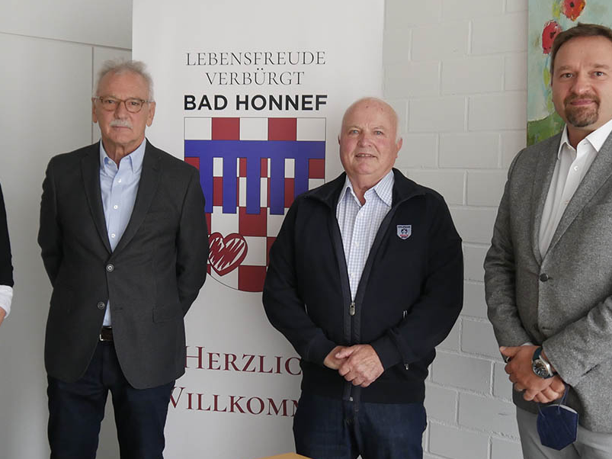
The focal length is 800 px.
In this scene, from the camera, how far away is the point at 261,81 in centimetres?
291

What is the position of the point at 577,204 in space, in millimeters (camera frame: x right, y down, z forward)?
(668, -61, 2025)

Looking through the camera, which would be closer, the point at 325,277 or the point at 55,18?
the point at 325,277

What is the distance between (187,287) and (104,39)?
1.68 metres

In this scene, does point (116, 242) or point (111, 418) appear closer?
point (116, 242)

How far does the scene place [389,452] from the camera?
2.35 m

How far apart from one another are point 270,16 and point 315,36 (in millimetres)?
186

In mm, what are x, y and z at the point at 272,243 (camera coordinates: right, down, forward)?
(-121, 51, 2869)

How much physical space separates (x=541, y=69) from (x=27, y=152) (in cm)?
218

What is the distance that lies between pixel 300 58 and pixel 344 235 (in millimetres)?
785

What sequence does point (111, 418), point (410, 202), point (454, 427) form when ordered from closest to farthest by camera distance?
point (410, 202), point (454, 427), point (111, 418)

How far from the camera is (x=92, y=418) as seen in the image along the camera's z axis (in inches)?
100

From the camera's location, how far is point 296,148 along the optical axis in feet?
9.48

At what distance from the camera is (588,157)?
2099 millimetres

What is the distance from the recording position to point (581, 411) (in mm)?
1990

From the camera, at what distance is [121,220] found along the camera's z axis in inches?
99.2

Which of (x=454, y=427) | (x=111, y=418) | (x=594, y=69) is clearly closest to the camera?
(x=594, y=69)

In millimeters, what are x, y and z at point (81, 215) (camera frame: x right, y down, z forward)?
(-713, -45, 2509)

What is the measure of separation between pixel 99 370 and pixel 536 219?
4.53ft

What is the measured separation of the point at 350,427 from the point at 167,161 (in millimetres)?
1030

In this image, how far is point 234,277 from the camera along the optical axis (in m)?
2.93

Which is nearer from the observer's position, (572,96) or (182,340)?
(572,96)

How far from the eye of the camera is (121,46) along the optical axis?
3.84 m
